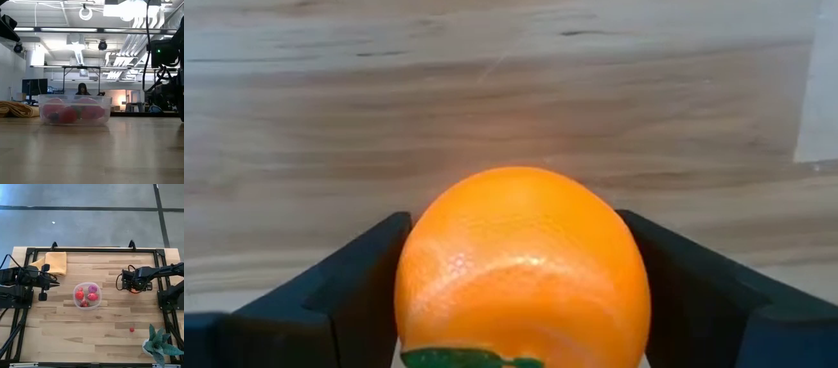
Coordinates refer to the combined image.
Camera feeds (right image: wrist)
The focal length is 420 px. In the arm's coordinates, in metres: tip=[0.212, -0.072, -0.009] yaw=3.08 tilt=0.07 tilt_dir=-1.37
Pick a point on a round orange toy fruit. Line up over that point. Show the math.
Round orange toy fruit: at (522, 276)
Going straight down, the gripper lands at: (517, 230)
Error right in the image ≈ -0.002 m
Error up in the image ≈ 0.010 m (measured parallel to the ground, though from here the point appears below the landing spot)
Image right, in the arm's axes = (cos(yaw), sin(yaw)) = (cos(3.08), sin(3.08)) = (-0.998, 0.062)
Image up, in the arm's axes = (-sin(yaw), cos(yaw)) = (-0.062, -0.998)
Move = error right · image right + error up · image up = -0.002 · (-0.998, 0.062) + 0.010 · (-0.062, -0.998) = (0.001, -0.010) m
New position = tip + move = (0.212, -0.072) + (0.001, -0.010) = (0.213, -0.082) m
Length of the move = √(0.001² + (-0.010)²) = 0.010 m
Already lined up (within 0.02 m)? 0.010 < 0.02, so yes
